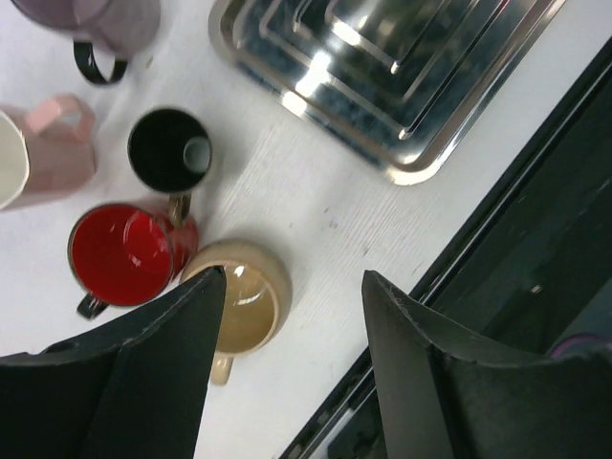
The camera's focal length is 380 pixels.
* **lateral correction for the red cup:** left
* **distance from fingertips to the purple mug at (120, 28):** 27.6cm
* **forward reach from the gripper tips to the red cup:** 14.1cm
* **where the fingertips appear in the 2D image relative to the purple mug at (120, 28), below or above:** below
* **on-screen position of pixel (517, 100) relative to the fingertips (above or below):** above
